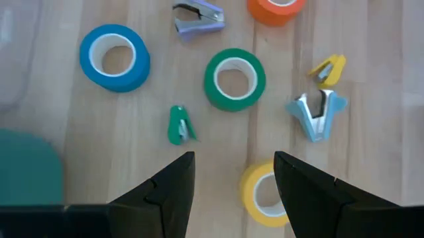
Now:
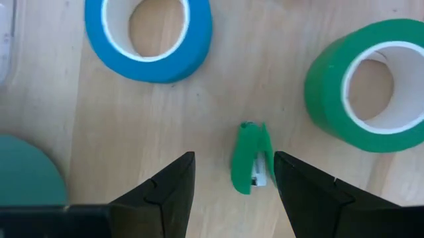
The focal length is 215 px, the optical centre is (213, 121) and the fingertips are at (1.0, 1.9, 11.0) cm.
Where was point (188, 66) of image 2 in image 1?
[137, 78]
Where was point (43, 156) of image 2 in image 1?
[47, 147]
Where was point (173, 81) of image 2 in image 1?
[129, 90]
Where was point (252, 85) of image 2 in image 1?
[175, 88]
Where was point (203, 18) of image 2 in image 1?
[144, 54]
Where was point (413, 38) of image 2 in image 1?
[242, 55]
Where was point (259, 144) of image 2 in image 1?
[180, 114]
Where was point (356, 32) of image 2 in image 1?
[216, 55]
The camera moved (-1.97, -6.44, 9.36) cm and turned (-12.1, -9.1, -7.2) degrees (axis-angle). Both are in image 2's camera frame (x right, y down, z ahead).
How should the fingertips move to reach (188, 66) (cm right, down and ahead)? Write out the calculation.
Same point in image 1: (137, 78)
Lens distortion: small
Corrected for the turn = (137, 78) rotated by (12.1, 9.1, 7.2) degrees = (179, 23)
Shift in y = 23 - 66 = -43 px
Pixels from centre = 23 - 121 = -98 px
Depth = (focal length · move down - pixels from centre · move ahead) / shift = (215 · (-6.44) - (-98) · 9.36) / (-43) = (-1384.6 - (-917.28)) / (-43) = -467.32 / (-43) = 10.9 cm
Right of the camera = (x - centre x) · depth / focal length = (188 - 213) · 10.9 / 215 = -1.3 cm
Down from the camera = (y - centre y) · depth / focal length = (66 - 121) · 10.9 / 215 = -2.8 cm
From the fingertips = (right, down, depth) - fingertips = (-1.3, -2.8, 10.9) - (1.0, 1.9, 11.0) = (-2.3, -4.7, -0.1) cm
Is that point where the fingertips would close? no
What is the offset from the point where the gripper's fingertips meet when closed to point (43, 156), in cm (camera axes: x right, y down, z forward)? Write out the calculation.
Same point in image 1: (47, 147)
Lens distortion: small
Corrected for the turn = (47, 147) rotated by (12.1, 9.1, 7.2) degrees = (96, 84)
Shift in y = 84 - 156 = -72 px
Pixels from centre = 84 - 121 = -37 px
Depth = (focal length · move down - pixels from centre · move ahead) / shift = (215 · (-6.44) - (-37) · 9.36) / (-72) = (-1384.6 - (-346.32)) / (-72) = -1038.28 / (-72) = 14.4 cm
Right of the camera ≈ -11.6 cm
Down from the camera ≈ 2.4 cm
From the fingertips = (right, down, depth) - fingertips = (-11.6, 2.4, 14.4) - (1.0, 1.9, 11.0) = (-12.6, 0.5, 3.4) cm
Is that point where the fingertips would close? no
